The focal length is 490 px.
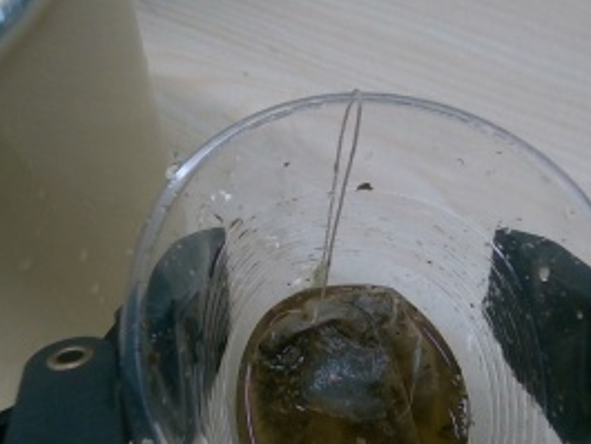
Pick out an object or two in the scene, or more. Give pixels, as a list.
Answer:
- spent tea bag (351, 393)
- clear plastic cup (391, 297)

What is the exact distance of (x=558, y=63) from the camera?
279 mm

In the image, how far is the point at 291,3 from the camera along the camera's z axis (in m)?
0.31

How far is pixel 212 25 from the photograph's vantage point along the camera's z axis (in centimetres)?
29.7

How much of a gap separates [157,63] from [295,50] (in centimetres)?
7.9

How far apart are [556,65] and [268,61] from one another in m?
0.17

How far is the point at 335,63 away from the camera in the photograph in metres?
0.28

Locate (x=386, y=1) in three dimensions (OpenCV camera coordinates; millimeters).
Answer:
(59, -143, 312)

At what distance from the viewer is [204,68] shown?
0.28 meters

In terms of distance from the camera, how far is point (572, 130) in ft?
0.81

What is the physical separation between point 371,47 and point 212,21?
9.8 cm

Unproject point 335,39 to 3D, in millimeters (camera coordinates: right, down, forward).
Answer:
(24, -109, 290)

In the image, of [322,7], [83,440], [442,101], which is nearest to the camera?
[83,440]

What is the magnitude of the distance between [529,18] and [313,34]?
140 millimetres

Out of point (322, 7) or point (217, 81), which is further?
point (322, 7)

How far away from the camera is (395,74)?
272 millimetres

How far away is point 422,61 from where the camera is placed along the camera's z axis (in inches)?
10.99

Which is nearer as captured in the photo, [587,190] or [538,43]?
[587,190]
